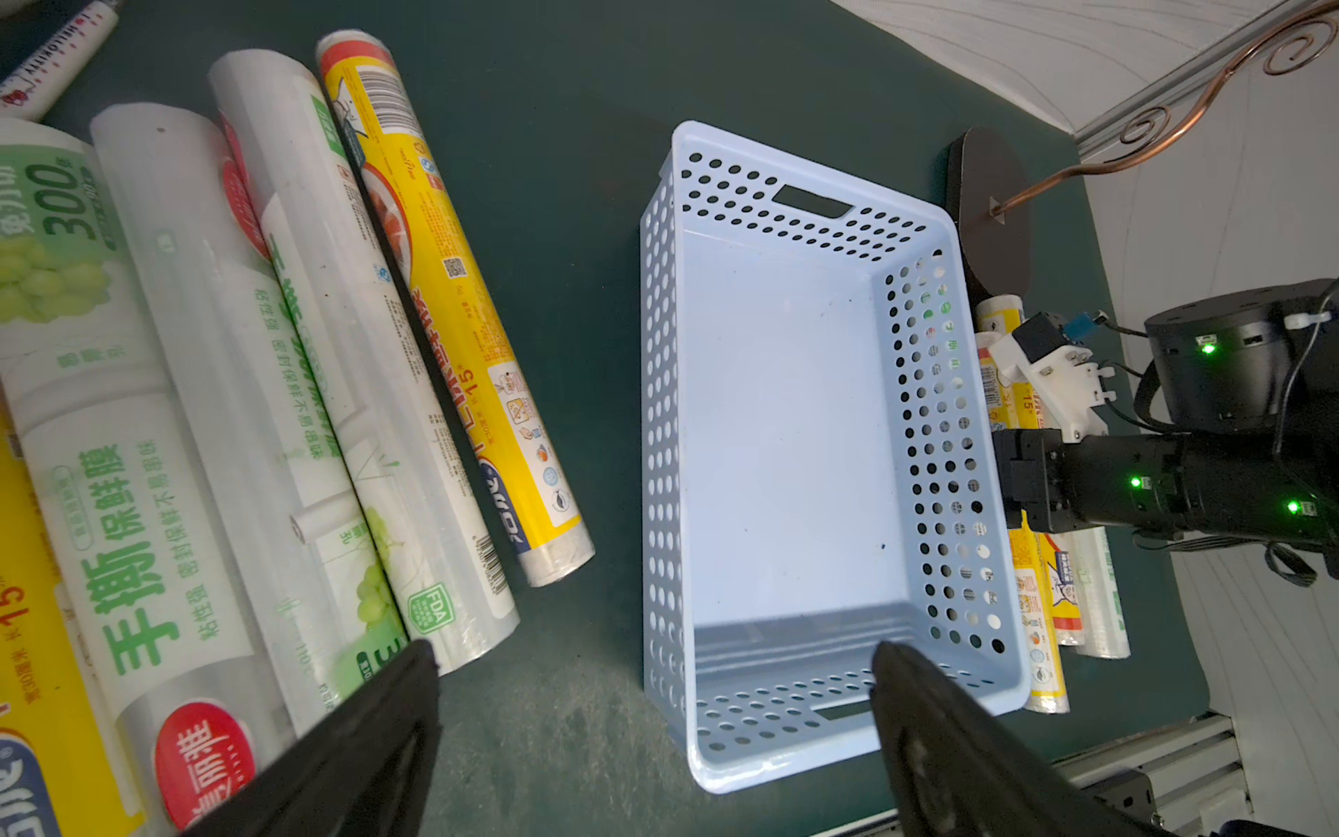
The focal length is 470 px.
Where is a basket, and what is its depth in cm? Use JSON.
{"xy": [825, 533], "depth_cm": 36.2}
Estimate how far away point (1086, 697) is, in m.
0.45
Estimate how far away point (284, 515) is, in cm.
19.8
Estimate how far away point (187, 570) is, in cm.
18.3
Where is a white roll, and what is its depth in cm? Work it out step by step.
Position in the image: (434, 545)
Edge pixels: (252, 50), (476, 657)
Size in pixels = √((476 - 252)² + (657 - 50)²) = 647 px
Real size ≈ 29.7 cm
Distance = focal length · real size / size in pixels = 470 · 29.7 / 647 = 21.6 cm
